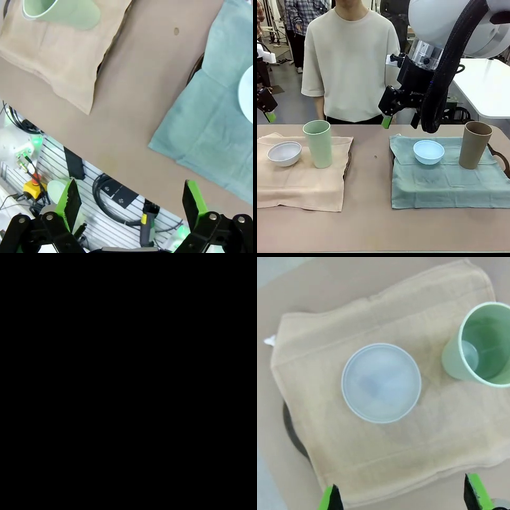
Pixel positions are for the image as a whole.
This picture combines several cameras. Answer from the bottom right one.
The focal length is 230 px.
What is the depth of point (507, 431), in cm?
38.6
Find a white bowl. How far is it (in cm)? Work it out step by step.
Position in the image: (382, 383)
Endpoints: (381, 343), (381, 423)
Apparent size = 423 - 343 = 80 px
Physical size ≈ 12.2 cm
Distance from the camera = focal length * physical size / apparent size = 230 * 12.2 / 80 = 35.1 cm
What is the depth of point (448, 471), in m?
0.394
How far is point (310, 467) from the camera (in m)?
0.384
